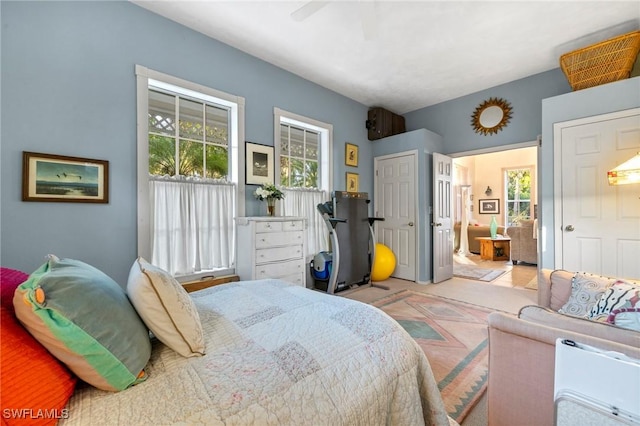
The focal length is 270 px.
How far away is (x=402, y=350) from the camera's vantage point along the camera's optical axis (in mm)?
1071

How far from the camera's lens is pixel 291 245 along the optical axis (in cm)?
307

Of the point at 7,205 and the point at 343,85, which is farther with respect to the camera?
the point at 343,85

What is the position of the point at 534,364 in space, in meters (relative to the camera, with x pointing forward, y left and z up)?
(1.08, -0.87, -0.61)

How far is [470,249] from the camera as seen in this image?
7172mm

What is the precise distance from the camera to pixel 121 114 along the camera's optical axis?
2.30 metres

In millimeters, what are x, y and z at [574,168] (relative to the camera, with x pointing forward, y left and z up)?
(2928, -2805, 490)

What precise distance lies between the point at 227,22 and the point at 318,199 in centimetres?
234

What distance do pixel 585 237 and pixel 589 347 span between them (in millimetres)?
2977

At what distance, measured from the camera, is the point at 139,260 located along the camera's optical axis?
3.49ft

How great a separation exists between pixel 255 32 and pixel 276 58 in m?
0.50

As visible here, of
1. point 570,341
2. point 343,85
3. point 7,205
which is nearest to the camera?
point 570,341

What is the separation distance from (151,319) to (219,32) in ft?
9.73

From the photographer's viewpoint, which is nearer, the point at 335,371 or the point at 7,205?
the point at 335,371

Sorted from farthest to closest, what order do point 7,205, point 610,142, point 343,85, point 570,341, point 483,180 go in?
point 483,180, point 343,85, point 610,142, point 7,205, point 570,341

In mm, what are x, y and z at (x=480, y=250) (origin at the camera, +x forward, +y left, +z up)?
(6723, -4062, -949)

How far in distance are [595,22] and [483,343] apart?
3.33m

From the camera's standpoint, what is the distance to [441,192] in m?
4.35

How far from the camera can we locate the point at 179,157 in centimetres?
273

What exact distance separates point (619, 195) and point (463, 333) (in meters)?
2.15

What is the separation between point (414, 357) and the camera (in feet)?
3.60

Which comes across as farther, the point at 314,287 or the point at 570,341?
the point at 314,287

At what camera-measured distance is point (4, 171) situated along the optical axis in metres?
1.84
